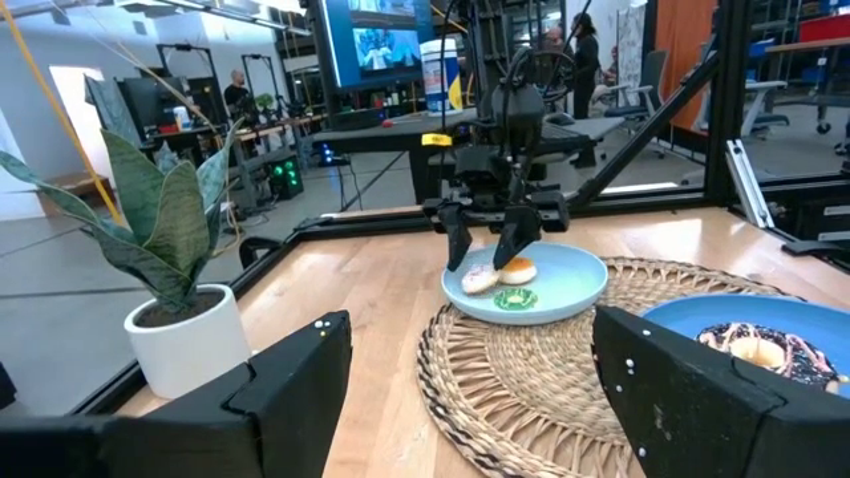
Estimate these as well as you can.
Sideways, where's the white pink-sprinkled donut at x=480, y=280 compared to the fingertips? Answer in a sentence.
Lining my fingers up with the white pink-sprinkled donut at x=480, y=280 takes a sideways move of 4.7 centimetres right.
